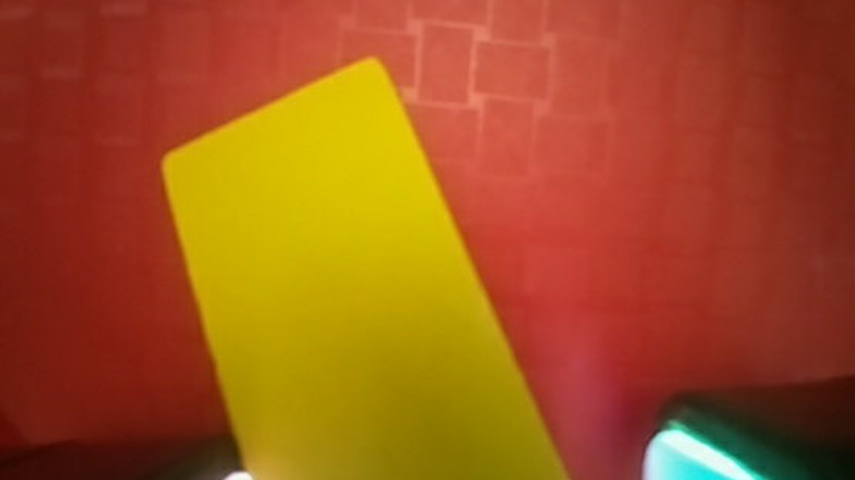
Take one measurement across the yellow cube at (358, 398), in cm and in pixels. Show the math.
Physical span ~ 3.9 cm
Edges: (241, 451), (503, 334)
Span in pixels = sqrt((503 - 241)**2 + (451 - 334)**2) = 287 px
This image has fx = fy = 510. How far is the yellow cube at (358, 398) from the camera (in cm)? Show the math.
Depth = focal length * physical span / span in pixels = 510 * 3.9 / 287 = 6.9 cm
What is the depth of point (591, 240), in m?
0.08
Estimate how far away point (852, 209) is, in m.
0.08
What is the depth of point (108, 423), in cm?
7.7
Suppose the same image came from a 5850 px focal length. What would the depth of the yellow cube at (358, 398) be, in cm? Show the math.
Depth = focal length * physical span / span in pixels = 5850 * 3.9 / 287 = 79.5 cm
